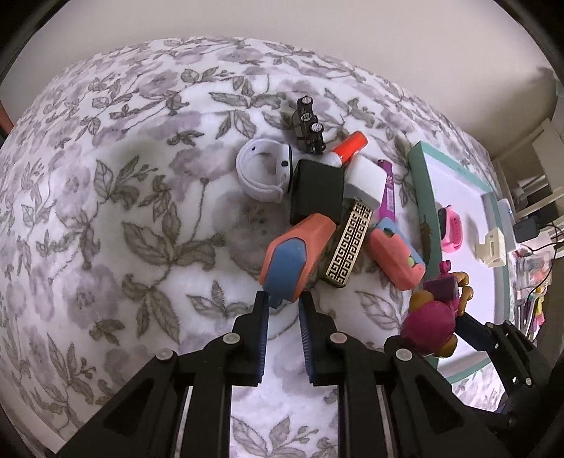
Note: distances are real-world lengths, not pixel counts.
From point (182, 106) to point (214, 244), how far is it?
0.570 feet

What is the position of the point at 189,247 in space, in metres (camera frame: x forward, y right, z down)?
(0.161, -0.072, 0.004)

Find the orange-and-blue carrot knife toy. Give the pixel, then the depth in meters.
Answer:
(296, 255), 0.114 meters

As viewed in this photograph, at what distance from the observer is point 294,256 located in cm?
11.4

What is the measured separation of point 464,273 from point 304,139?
7.12 inches

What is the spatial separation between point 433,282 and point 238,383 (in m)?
0.132

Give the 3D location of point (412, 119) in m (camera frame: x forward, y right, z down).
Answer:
(0.278, 0.227, -0.211)

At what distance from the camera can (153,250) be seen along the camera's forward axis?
15.4 cm

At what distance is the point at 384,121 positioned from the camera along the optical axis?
25.2 cm

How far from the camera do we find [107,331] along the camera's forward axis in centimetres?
12.5

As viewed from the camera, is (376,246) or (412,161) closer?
(376,246)

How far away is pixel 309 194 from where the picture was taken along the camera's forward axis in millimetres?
163

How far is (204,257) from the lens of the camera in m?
0.162

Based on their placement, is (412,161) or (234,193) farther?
(412,161)

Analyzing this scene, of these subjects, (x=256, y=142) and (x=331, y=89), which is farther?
(x=331, y=89)

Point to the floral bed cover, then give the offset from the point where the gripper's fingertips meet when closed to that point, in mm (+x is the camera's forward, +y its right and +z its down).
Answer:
(106, 211), offset (21, -161, -63)

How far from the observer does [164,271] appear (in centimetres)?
15.2

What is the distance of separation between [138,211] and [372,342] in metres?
0.238

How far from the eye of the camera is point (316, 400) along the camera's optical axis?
0.476 ft
